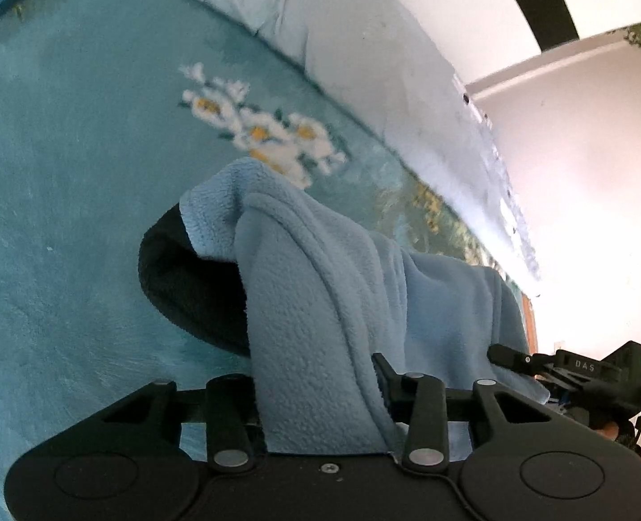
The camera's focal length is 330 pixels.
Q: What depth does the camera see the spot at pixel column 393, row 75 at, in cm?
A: Roughly 55.5 cm
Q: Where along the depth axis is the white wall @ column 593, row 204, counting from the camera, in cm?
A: Roughly 174.4 cm
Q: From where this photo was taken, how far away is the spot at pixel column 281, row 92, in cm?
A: Roughly 38.0 cm
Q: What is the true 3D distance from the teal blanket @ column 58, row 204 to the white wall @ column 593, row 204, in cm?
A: Roughly 265.5 cm
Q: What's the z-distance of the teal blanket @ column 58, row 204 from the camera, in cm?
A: Roughly 17.2 cm
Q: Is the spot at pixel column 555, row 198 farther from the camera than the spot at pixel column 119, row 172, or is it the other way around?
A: The spot at pixel column 555, row 198
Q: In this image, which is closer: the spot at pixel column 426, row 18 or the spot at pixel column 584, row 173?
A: The spot at pixel column 426, row 18
